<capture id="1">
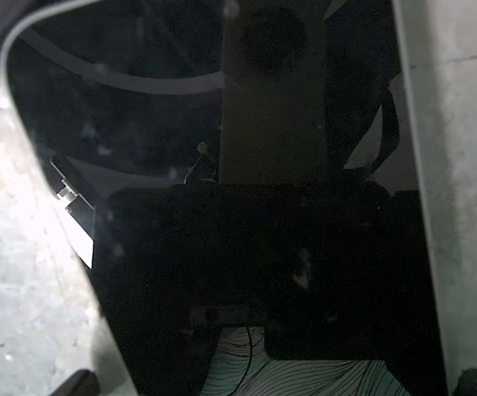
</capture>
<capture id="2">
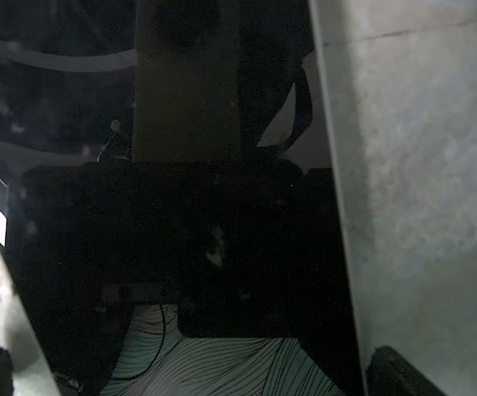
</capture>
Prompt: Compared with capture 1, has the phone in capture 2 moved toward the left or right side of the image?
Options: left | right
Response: left

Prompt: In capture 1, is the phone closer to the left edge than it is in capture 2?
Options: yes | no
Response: no

